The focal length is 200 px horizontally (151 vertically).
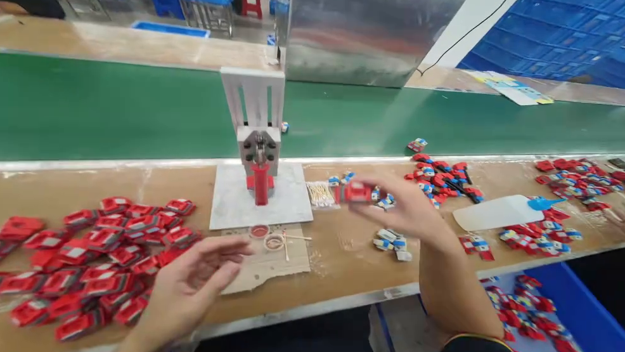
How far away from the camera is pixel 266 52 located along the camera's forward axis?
0.98m

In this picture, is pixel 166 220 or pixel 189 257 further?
pixel 166 220

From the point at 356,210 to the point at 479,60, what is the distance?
218.8cm

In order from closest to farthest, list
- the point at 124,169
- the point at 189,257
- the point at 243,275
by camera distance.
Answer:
the point at 189,257 → the point at 243,275 → the point at 124,169

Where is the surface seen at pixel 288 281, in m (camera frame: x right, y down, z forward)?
(-0.042, 0.245, 0.350)

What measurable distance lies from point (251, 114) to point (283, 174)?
0.746 feet

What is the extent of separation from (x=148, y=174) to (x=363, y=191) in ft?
1.51

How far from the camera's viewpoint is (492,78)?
129.2cm

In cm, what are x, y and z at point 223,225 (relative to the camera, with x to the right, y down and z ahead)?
(-16.6, 12.1, 37.4)

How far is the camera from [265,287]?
1.114 ft

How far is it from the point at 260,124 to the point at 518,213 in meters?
0.55

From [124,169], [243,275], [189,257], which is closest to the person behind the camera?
[189,257]

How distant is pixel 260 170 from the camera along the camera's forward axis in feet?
0.89

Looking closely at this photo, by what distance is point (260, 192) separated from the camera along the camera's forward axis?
291 mm

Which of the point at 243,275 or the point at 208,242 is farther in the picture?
the point at 243,275

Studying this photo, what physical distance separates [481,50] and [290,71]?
171.4 centimetres

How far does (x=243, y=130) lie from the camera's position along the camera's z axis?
11.36 inches

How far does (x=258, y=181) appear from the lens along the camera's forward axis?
28.2 centimetres

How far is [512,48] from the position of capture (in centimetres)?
140.2

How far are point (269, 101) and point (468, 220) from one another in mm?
566

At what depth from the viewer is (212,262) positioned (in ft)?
0.82

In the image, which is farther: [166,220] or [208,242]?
[166,220]

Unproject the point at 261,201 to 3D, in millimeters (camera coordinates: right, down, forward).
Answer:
(-77, 51, 301)
